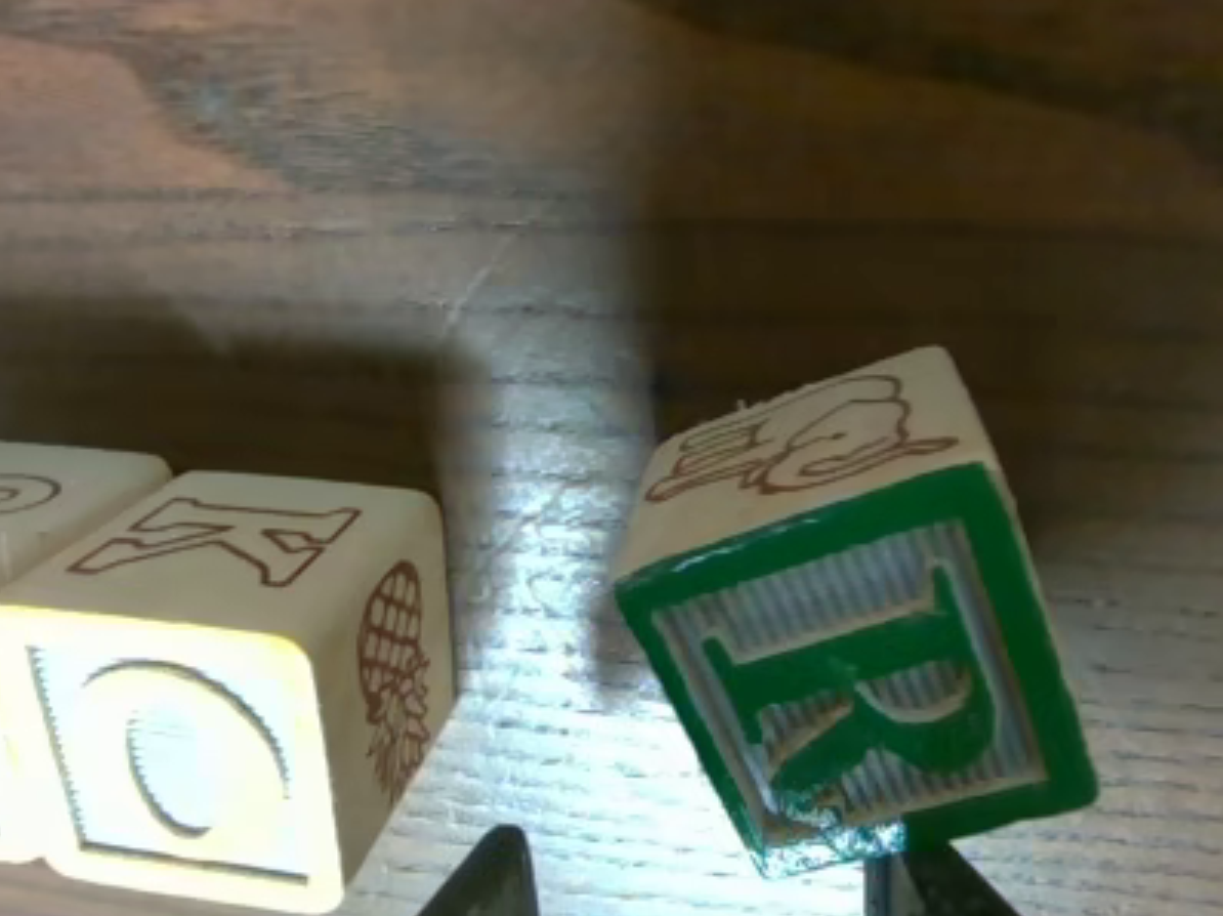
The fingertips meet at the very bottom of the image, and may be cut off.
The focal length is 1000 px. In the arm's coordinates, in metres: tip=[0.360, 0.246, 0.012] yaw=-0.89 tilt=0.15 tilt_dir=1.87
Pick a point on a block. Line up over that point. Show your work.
Block: at (828, 594)
Going straight down, the gripper lands at: (704, 775)
Gap right in the picture ~ 0.012 m
Gap up in the picture ~ 0.039 m
Picture right, in the arm's axes = (cos(yaw), sin(yaw)) = (cos(-0.89), sin(-0.89)) = (0.629, -0.777)
Picture up, in the arm's axes = (-sin(yaw), cos(yaw)) = (0.777, 0.629)
Move = gap right * picture right + gap up * picture up = 0.012 * (0.629, -0.777) + 0.039 * (0.777, 0.629) = (0.038, 0.015) m
Goal = tip + move = (0.360, 0.246) + (0.038, 0.015) = (0.398, 0.261) m
Distance to move = sqrt(0.038**2 + 0.015**2) = 0.041 m
Lined up before moving (within 0.02 m)? 0.041 >= 0.02, so no
